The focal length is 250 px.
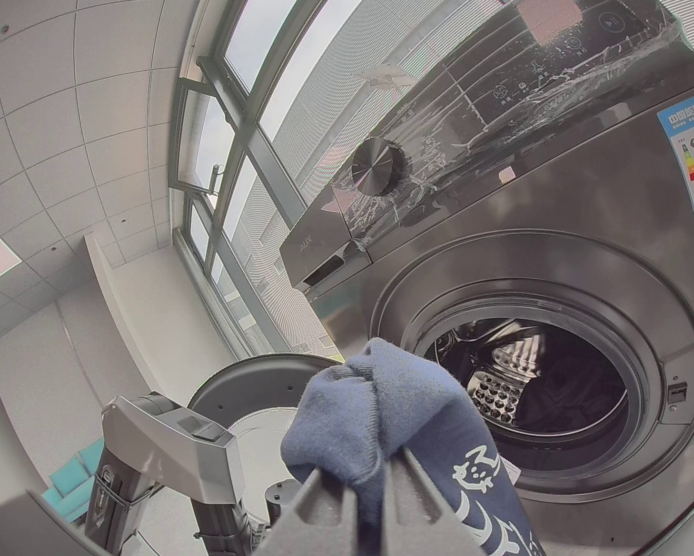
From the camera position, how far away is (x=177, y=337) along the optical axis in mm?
3129

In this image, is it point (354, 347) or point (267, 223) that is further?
point (267, 223)

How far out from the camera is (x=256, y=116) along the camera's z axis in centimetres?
150.0

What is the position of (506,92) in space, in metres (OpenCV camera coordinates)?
(0.111, -0.138, 0.135)

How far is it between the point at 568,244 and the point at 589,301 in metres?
0.057

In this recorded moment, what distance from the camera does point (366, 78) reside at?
937 millimetres

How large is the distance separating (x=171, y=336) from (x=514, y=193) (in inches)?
159.11

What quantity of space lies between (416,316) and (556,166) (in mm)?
222

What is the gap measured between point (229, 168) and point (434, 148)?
7.220 ft

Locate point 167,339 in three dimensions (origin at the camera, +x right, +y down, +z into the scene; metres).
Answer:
(-2.572, 0.830, 3.030)

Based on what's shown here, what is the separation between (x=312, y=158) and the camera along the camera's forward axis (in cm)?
136.2

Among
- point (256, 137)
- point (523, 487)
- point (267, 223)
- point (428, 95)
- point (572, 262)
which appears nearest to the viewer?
point (572, 262)

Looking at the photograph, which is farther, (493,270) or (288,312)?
(288,312)

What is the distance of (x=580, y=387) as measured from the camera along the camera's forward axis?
0.284 m

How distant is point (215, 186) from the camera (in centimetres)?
221.4

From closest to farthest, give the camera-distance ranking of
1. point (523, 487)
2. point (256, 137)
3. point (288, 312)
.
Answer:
1. point (523, 487)
2. point (256, 137)
3. point (288, 312)

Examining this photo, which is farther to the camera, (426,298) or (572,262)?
(426,298)

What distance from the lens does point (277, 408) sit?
35.8 cm

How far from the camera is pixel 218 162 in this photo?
2.082 meters

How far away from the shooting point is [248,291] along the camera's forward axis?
8.705 feet

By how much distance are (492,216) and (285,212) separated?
140.3cm

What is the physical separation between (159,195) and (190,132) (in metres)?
1.156

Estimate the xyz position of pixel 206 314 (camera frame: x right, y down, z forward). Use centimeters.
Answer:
(-218.2, 53.3, 352.7)
